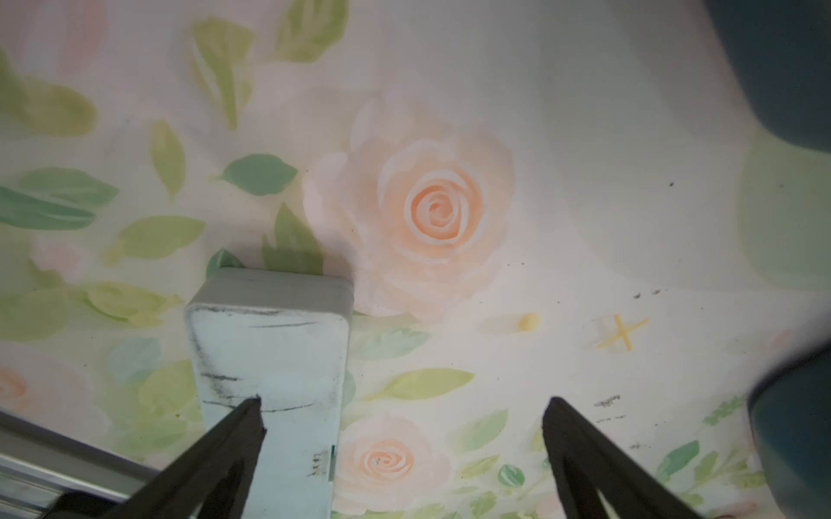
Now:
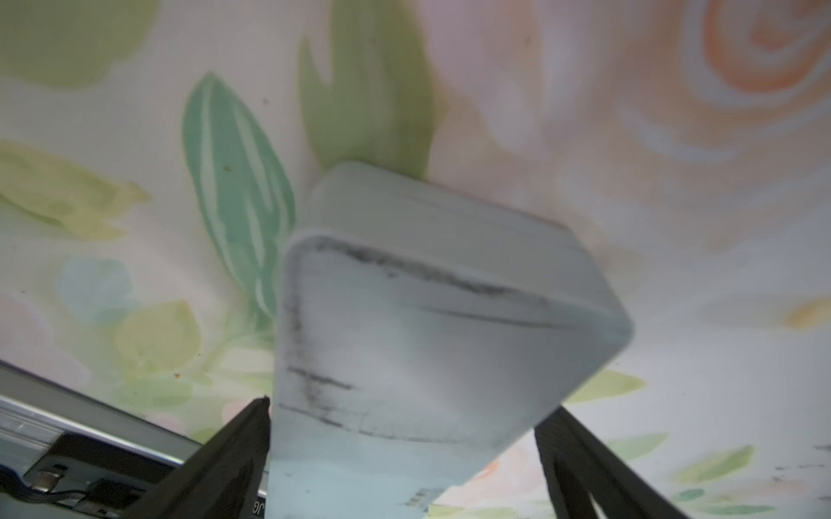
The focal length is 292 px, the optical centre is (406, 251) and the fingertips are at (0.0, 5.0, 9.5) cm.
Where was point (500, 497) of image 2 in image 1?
[426, 492]
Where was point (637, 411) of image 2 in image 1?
[480, 395]
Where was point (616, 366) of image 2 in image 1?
[451, 365]
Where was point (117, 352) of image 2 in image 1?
[137, 402]
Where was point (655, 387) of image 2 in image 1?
[481, 376]
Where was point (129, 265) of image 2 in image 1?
[162, 340]
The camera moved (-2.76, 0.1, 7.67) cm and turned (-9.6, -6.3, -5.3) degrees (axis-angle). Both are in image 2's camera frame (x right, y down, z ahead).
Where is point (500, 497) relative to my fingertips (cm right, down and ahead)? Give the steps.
Match in image 1: (426, 492)
Lens distortion: small
Corrected for the turn = (426, 492) rotated by (9.6, 6.3, 5.3) degrees = (437, 423)
Shift in y = 423 - 497 = -74 px
Pixels from centre = 423 - 251 = 172 px
Depth = (focal length × move down - pixels from centre × move ahead) / shift = (292 × 0.1 - 172 × 7.67) / (-74) = (29.2 - 1319.24) / (-74) = -1290.04 / (-74) = 17.4 cm
Right of the camera ≈ 5.6 cm
Down from the camera ≈ 13.8 cm
From the fingertips = (right, down, depth) - fingertips = (5.6, 13.8, 17.4) - (0.0, 5.0, 9.5) = (5.6, 8.8, 7.9) cm
Would closing now pinch that exact spot? no
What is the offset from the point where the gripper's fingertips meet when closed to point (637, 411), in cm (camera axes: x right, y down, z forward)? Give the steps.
Match in image 1: (480, 395)
Lens distortion: small
Corrected for the turn = (480, 395) rotated by (9.6, 6.3, 5.3) degrees = (498, 349)
Shift in x = 498 - 637 = -139 px
Pixels from centre = 498 - 406 = 92 px
Depth = (focal length × move right - pixels from centre × move ahead) / shift = (292 × (-2.76) - 92 × 7.67) / (-139) = (-805.92 - 705.64) / (-139) = -1511.56 / (-139) = 10.9 cm
Right of the camera ≈ 8.7 cm
Down from the camera ≈ 5.6 cm
From the fingertips = (right, down, depth) - fingertips = (8.7, 5.6, 10.9) - (0.0, 5.0, 9.5) = (8.7, 0.6, 1.4) cm
Would closing now pinch that exact spot? no
